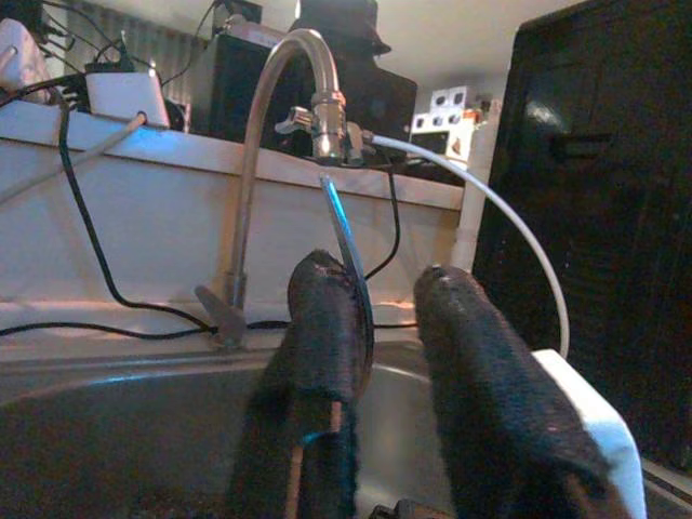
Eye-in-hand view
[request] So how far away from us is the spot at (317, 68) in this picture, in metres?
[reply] 0.338 metres
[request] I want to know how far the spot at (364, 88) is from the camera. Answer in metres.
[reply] 0.589 metres
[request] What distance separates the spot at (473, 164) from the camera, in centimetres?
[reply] 57.2 centimetres
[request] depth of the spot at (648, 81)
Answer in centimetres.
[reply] 39.5 centimetres
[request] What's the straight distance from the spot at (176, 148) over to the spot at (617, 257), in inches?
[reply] 18.1 inches
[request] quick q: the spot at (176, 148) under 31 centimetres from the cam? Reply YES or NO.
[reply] NO
